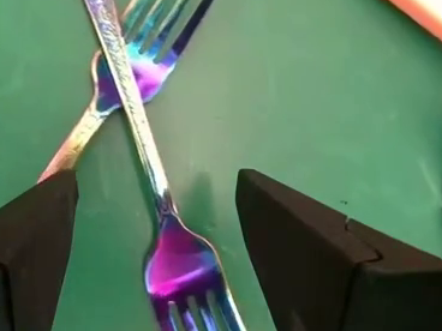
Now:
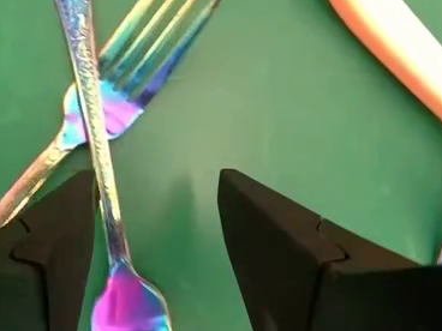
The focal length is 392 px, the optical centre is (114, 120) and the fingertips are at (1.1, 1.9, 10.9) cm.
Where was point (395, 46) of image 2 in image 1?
out of view
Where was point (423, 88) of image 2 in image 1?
[422, 11]
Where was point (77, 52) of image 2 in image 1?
[98, 15]
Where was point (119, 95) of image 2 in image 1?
[146, 57]
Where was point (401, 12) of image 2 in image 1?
out of view
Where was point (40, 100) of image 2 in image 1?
[54, 70]
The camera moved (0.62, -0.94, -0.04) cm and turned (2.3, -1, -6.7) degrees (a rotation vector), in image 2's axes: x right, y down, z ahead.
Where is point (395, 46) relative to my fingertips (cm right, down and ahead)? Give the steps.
In image 1: out of view, so can't triangulate
Estimated depth ~ 14.3 cm
Right of the camera = (x - centre x) * depth / focal length = (395 - 114) * 14.3 / 392 = 10.3 cm
Down from the camera = (y - centre y) * depth / focal length = (46 - 120) * 14.3 / 392 = -2.7 cm
Offset = (right, down, depth) - fingertips = (10.3, -2.7, 14.3) - (1.1, 1.9, 10.9) = (9.2, -4.6, 3.4) cm
Would closing now pinch that exact spot? no
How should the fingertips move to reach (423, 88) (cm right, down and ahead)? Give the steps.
In image 1: (422, 11)
Lens distortion: small
With the camera's turn undone = (422, 11) rotated by (-2.3, 1, 6.7) degrees = (440, 63)
Parallax in y = 63 - 88 = -25 px
Pixels from centre = 63 - 120 = -57 px
Depth = (focal length * move down - pixels from centre * move ahead) / parallax = (392 * (-0.94) - (-57) * (-0.04)) / (-25) = (-368.48 - 2.28) / (-25) = -370.76 / (-25) = 14.8 cm
Right of the camera = (x - centre x) * depth / focal length = (423 - 114) * 14.8 / 392 = 11.7 cm
Down from the camera = (y - centre y) * depth / focal length = (88 - 120) * 14.8 / 392 = -1.2 cm
Offset = (right, down, depth) - fingertips = (11.7, -1.2, 14.8) - (1.1, 1.9, 10.9) = (10.6, -3.1, 3.9) cm
Would closing now pinch that exact spot? no
